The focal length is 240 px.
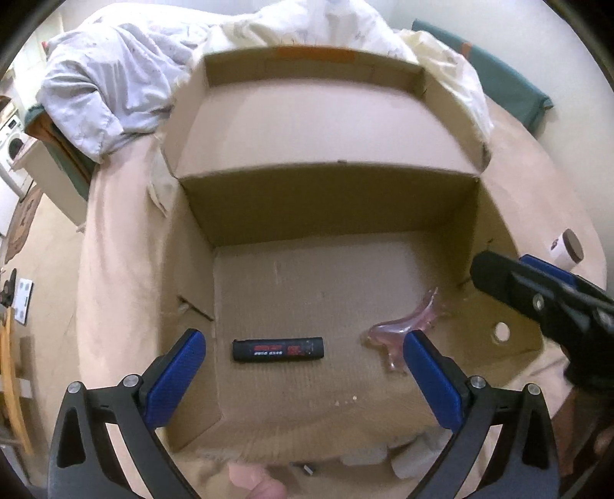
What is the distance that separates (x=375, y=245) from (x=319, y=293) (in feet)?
0.278

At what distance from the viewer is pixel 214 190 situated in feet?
0.542

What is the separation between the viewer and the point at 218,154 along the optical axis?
15.9 centimetres

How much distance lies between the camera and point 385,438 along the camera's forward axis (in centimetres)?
9.9

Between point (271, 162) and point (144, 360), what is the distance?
8.65 inches

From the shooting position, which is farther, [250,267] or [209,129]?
[250,267]

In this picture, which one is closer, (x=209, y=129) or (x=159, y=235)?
(x=209, y=129)

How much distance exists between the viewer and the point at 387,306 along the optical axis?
0.225 meters

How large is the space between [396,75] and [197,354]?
0.364 meters

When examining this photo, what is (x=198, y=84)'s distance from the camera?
18.1 centimetres

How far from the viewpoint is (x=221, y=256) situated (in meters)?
0.235

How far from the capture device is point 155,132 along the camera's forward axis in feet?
1.116

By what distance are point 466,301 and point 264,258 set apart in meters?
0.232

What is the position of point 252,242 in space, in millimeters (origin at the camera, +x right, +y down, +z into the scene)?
(-54, -19, 241)

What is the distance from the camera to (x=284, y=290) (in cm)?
22.6

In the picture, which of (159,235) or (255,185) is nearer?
(255,185)

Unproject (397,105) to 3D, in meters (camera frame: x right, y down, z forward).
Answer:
(0.108, -0.180, 0.216)
